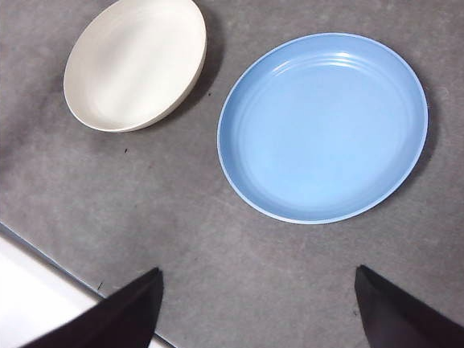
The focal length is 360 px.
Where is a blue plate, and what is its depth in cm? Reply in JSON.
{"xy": [322, 124], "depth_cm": 37.1}
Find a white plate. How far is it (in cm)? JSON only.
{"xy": [135, 62], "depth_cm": 47.4}
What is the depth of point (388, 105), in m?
0.355
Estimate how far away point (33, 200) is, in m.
0.462
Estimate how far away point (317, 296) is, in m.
0.327
